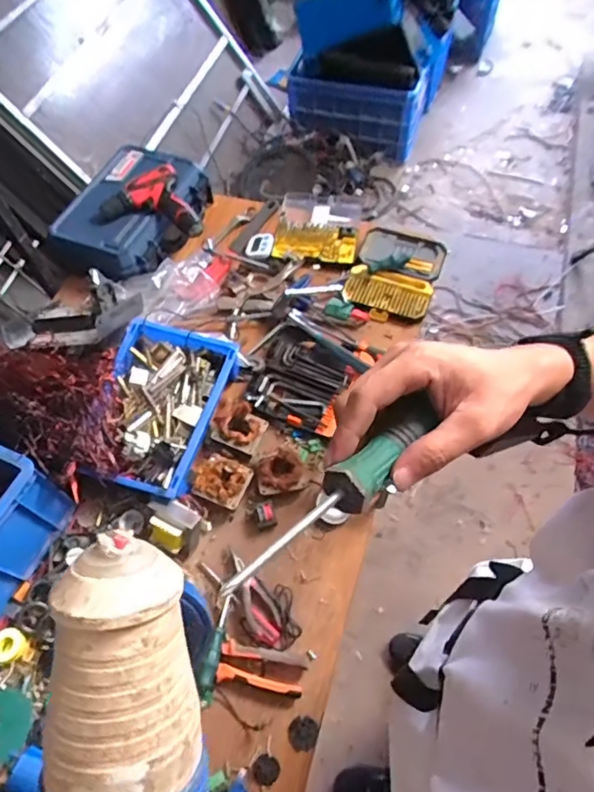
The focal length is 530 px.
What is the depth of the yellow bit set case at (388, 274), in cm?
117.8
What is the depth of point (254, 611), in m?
0.84
